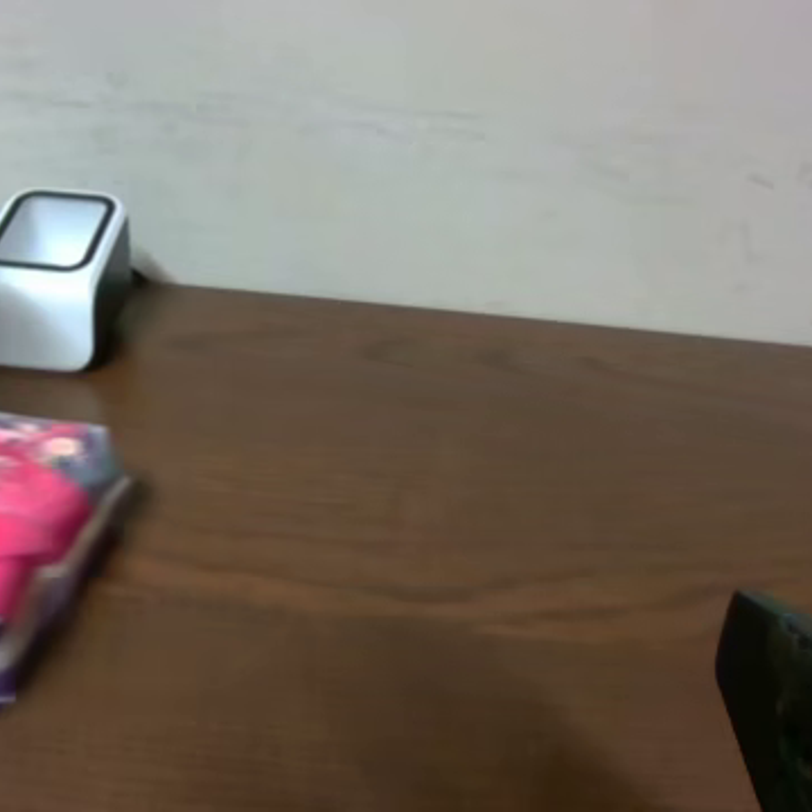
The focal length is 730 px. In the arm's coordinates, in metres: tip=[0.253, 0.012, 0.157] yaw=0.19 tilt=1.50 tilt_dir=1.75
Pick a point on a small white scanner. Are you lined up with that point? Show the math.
Small white scanner: pixel (48, 271)
Going straight down, the gripper lands: below the picture
Error right in the picture ≈ -0.176 m
Error up in the picture ≈ 0.376 m
Picture right, in the arm's axes = (cos(yaw), sin(yaw)) = (cos(0.19), sin(0.19)) = (0.982, 0.189)
Picture up, in the arm's axes = (-sin(yaw), cos(yaw)) = (-0.189, 0.982)
Move = error right × picture right + error up × picture up = -0.176 × (0.982, 0.189) + 0.376 × (-0.189, 0.982) = (-0.244, 0.336) m
Goal = tip + move = (0.253, 0.012) + (-0.244, 0.336) = (0.009, 0.348) m
Length of the move = √((-0.244)² + 0.336²) = 0.415 m
Lined up (within 0.02 m)? 0.415 ≥ 0.02, so no
